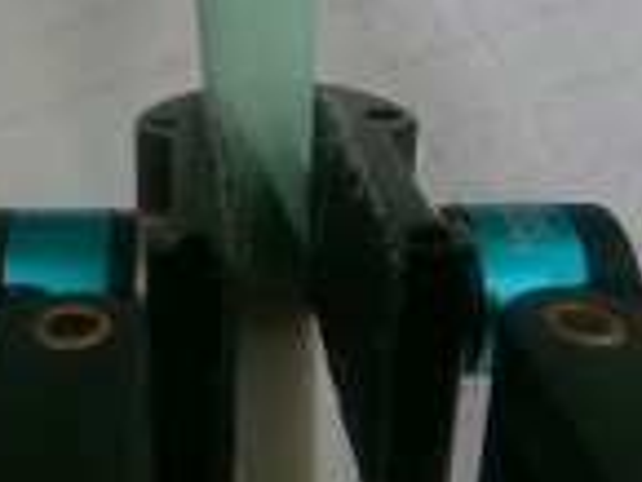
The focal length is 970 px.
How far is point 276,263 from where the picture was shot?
0.304ft

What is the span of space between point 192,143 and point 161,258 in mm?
18

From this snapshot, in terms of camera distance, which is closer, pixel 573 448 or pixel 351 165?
pixel 573 448

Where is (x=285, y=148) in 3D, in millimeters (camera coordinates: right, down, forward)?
(-4, -9, 94)

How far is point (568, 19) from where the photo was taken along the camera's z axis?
0.757 feet

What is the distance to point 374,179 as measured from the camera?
3.26 inches

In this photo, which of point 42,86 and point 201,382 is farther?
point 42,86

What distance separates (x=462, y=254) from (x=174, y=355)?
0.023 m

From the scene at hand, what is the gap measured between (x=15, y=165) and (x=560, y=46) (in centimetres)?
12.8

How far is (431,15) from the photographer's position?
0.231 metres

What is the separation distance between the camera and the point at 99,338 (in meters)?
0.065

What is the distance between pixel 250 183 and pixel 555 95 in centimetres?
14.6

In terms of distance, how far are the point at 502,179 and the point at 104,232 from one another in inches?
5.92

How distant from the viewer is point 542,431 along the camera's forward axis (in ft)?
0.220

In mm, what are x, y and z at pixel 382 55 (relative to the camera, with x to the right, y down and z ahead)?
(14, -43, 226)

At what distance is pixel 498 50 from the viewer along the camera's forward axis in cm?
22.7

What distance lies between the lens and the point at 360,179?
0.083 m

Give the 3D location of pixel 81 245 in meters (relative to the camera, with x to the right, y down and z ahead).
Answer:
(-0.019, 0.000, 0.075)

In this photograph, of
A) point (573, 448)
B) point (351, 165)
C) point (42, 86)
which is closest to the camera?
point (573, 448)

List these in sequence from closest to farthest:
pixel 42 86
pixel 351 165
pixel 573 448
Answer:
1. pixel 573 448
2. pixel 351 165
3. pixel 42 86

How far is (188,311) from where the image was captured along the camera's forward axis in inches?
2.87

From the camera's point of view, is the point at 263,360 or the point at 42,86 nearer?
the point at 263,360
